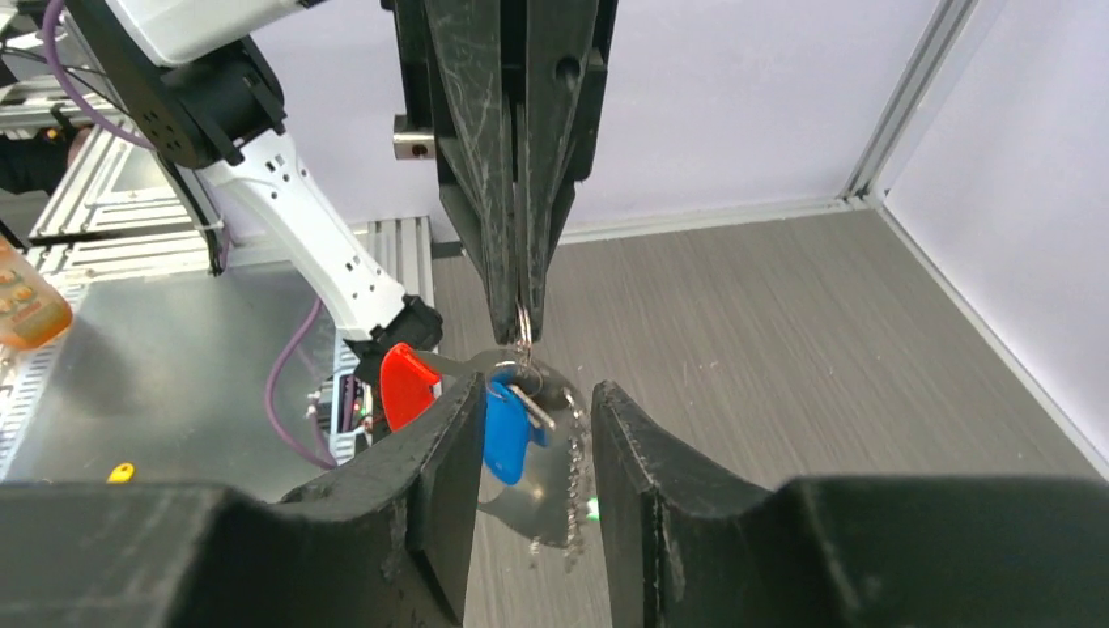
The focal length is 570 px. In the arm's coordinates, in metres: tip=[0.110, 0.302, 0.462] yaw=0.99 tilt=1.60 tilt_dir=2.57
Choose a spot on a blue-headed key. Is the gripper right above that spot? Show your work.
Blue-headed key: pixel (501, 425)
Spot straight below the gripper: below the picture
Gap right in the picture ≈ -0.010 m
Gap up in the picture ≈ 0.009 m
Picture right, in the arm's axes = (cos(yaw), sin(yaw)) = (cos(0.99), sin(0.99)) = (0.549, 0.836)
Picture up, in the arm's axes = (-sin(yaw), cos(yaw)) = (-0.836, 0.549)
Move = gap right × picture right + gap up × picture up = -0.010 × (0.549, 0.836) + 0.009 × (-0.836, 0.549) = (-0.013, -0.003) m
New position = tip + move = (0.110, 0.302) + (-0.013, -0.003) = (0.097, 0.299) m
Distance to move = √((-0.013)² + (-0.003)²) = 0.013 m
Lined up (within 0.02 m)? 0.013 < 0.02, so yes
